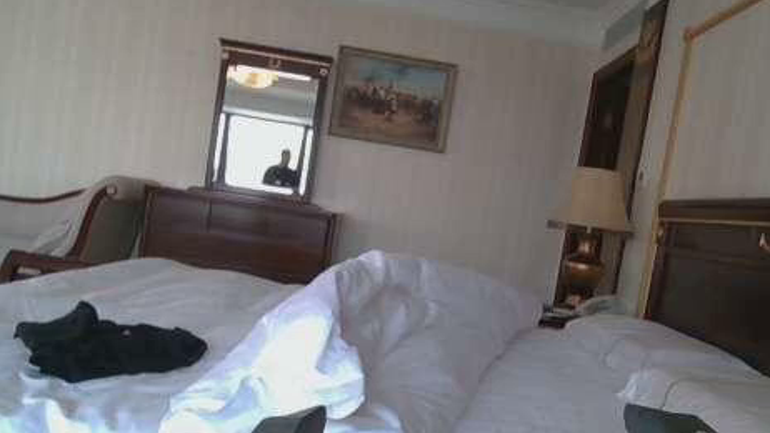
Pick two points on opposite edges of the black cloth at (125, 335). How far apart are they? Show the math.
Physical size ≈ 31.0 cm
Endpoints: (29, 347), (182, 329)
Size in the image = √((182 - 29)² + (347 - 329)²) = 154 px
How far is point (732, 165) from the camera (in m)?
2.438
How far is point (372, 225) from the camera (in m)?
4.487
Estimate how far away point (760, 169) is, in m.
2.240
